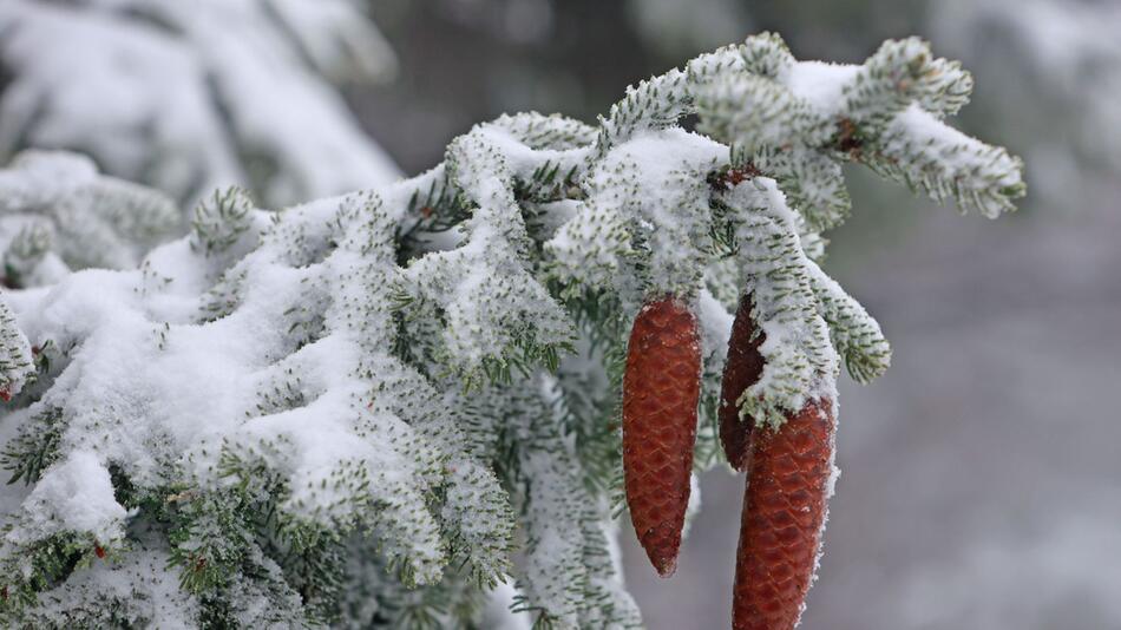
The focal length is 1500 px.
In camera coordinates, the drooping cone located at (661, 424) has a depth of 26.8 in.
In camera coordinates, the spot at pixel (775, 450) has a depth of 26.9 in.
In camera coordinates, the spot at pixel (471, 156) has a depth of 30.5 in.
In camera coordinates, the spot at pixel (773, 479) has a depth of 26.8 in.
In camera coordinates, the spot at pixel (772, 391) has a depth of 26.8 in.
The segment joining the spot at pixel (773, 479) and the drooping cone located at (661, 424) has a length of 2.2 in.
